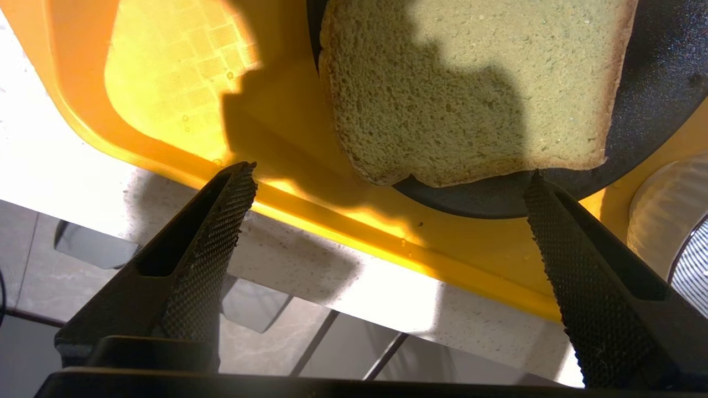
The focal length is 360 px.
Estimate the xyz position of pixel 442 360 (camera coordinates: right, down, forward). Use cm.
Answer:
(16.1, 30.7, 68.2)

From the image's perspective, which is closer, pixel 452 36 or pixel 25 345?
pixel 452 36

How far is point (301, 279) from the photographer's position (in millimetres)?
229

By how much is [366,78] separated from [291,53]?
4.6 centimetres

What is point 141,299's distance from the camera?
0.236 feet

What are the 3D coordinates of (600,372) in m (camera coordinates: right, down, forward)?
(0.056, 0.040, 0.081)

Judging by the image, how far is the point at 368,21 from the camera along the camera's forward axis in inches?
5.34

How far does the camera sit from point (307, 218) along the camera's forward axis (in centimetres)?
19.4

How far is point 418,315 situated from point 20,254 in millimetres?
1385

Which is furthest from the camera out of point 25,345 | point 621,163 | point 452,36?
point 25,345

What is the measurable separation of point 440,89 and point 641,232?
0.466ft

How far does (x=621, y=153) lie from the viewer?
186mm

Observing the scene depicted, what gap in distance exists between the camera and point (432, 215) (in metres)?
0.21

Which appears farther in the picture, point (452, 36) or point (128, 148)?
point (128, 148)

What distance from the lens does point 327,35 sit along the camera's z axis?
13.7 centimetres

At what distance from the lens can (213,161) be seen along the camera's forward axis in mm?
185

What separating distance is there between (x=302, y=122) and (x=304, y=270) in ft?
0.31

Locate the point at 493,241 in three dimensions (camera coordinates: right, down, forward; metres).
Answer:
(0.087, 0.027, 0.229)

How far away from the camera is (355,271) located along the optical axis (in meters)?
0.23

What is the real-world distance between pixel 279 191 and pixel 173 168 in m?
0.05

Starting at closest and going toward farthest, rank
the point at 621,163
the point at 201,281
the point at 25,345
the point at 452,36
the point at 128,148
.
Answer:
the point at 201,281 → the point at 452,36 → the point at 128,148 → the point at 621,163 → the point at 25,345

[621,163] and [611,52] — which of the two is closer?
[611,52]

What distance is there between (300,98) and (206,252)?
0.11 meters
